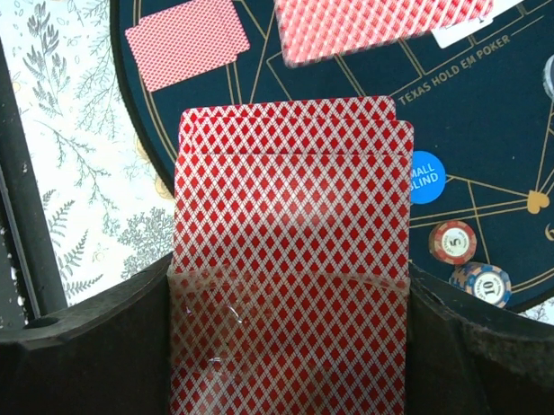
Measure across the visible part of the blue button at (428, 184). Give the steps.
Actual size ≈ 4.7 cm
Opposite edges: (428, 153), (428, 202)
Size in the image = 202 - 153 = 49 px
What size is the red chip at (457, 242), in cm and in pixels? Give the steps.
Actual size ≈ 4.3 cm
Opposite edges: (429, 242), (476, 242)
Size in the image = 476 - 429 = 47 px
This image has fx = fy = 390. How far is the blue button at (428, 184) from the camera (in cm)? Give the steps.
Depth = focal length · actual size / size in the image = 390 · 4.7 / 49 = 37.4 cm
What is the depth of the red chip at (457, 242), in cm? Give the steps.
Depth = focal length · actual size / size in the image = 390 · 4.3 / 47 = 35.7 cm
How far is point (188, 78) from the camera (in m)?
0.360
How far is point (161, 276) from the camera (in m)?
0.106
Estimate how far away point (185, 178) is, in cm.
10.7
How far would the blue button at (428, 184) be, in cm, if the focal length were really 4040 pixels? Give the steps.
Depth = focal length · actual size / size in the image = 4040 · 4.7 / 49 = 387.5 cm
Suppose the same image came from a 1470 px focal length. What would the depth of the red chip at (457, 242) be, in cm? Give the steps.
Depth = focal length · actual size / size in the image = 1470 · 4.3 / 47 = 134.5 cm
